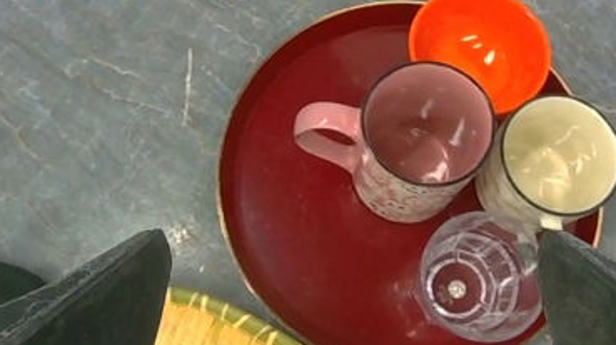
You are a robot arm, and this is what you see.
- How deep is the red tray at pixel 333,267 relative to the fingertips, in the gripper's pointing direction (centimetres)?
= 18.0
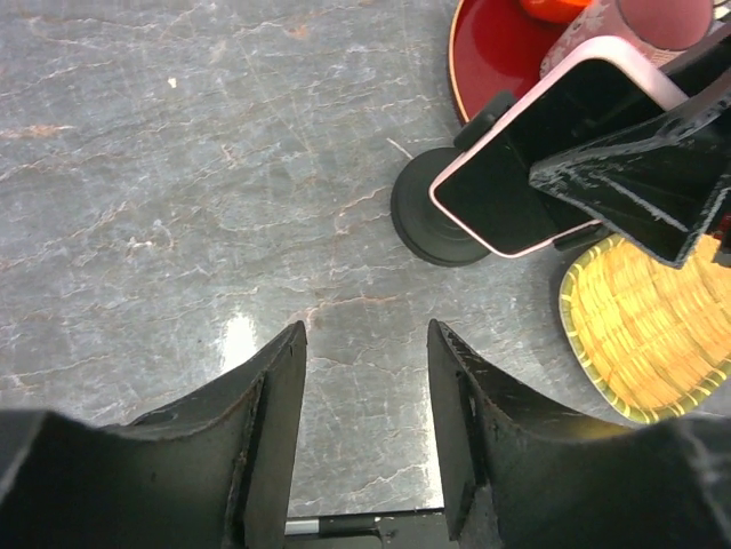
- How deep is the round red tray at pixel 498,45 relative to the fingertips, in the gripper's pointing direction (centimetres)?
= 38.6
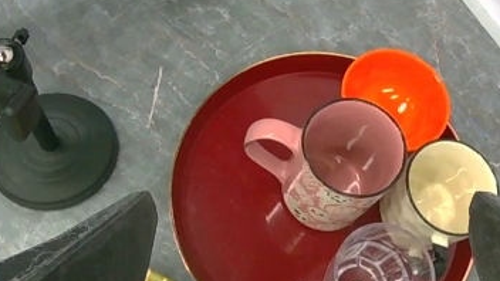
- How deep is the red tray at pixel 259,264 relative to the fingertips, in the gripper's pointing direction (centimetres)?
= 15.6
